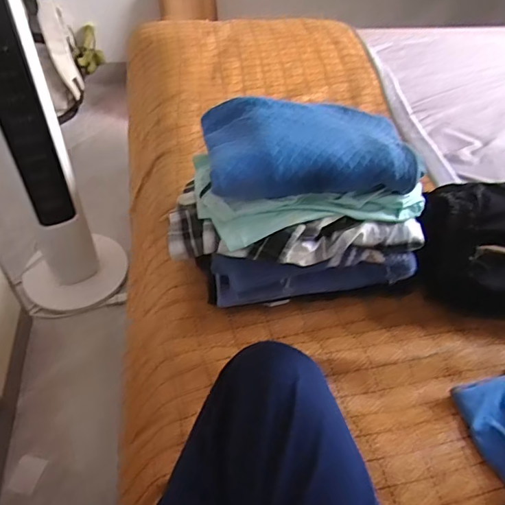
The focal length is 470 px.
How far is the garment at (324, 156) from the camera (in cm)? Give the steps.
Opposite edges: (209, 163), (415, 154)
Real size ≈ 29.8 cm
Apparent size = √((415 - 209)² + (163 - 154)²) = 206 px
Distance = focal length · real size / apparent size = 470 · 29.8 / 206 = 68.0 cm
